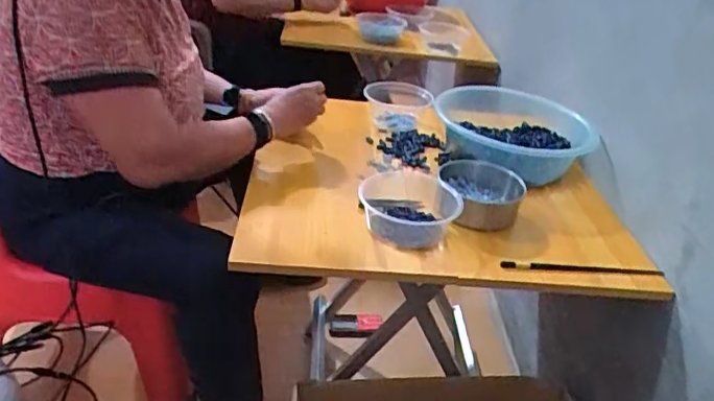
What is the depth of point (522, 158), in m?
1.062
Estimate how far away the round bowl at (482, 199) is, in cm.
95.7
